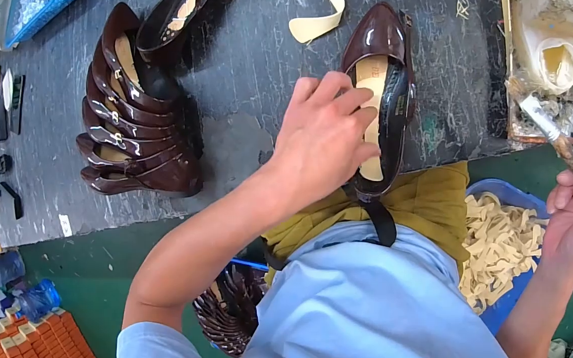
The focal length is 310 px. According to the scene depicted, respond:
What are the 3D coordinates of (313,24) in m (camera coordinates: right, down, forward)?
(0.028, -0.200, 0.367)

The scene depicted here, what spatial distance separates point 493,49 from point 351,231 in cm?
33.9

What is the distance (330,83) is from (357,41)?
10.2 cm

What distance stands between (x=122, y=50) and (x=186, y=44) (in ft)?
0.382

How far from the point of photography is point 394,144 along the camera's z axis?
1.187ft

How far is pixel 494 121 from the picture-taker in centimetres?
33.5

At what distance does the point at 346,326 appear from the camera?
1.010 ft

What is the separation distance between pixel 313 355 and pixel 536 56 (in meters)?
0.435

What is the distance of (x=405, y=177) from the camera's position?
51.3 centimetres

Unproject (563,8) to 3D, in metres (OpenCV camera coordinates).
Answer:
(0.275, -0.186, 0.187)

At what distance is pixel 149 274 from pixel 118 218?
302 mm

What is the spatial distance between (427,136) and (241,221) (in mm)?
254

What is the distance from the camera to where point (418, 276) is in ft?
1.149

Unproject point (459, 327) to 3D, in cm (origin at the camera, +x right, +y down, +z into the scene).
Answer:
(18.6, 17.1, 28.0)

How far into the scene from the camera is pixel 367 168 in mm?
381

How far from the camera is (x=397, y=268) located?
1.196 feet

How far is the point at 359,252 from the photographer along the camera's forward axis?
15.56 inches

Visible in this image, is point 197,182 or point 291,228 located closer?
point 197,182

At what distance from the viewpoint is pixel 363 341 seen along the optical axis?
278mm
